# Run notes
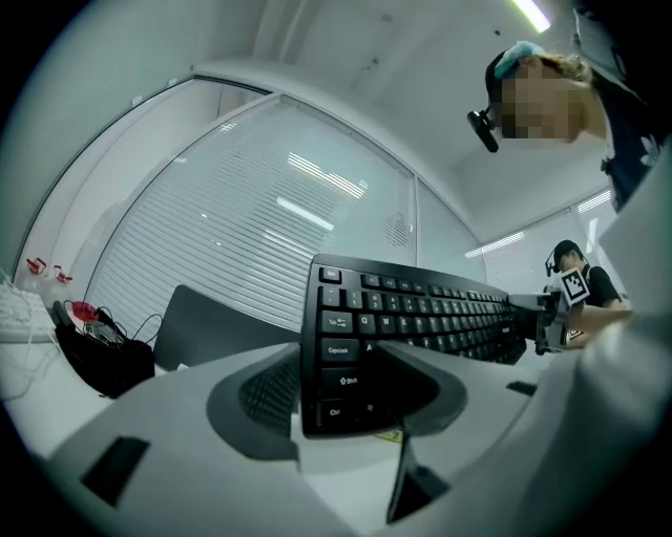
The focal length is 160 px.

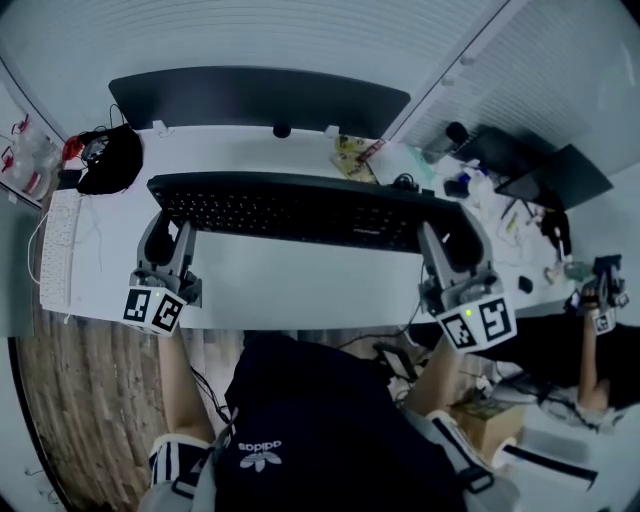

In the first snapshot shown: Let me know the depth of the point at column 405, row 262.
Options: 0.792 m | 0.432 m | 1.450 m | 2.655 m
0.792 m
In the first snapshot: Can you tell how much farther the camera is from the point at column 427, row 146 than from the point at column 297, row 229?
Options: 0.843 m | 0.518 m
0.843 m
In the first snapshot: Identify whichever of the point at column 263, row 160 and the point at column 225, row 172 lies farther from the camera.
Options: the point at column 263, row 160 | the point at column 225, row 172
the point at column 263, row 160
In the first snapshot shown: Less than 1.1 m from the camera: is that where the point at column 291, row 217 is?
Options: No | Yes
Yes
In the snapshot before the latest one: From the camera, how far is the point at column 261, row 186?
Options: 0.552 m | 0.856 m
0.552 m
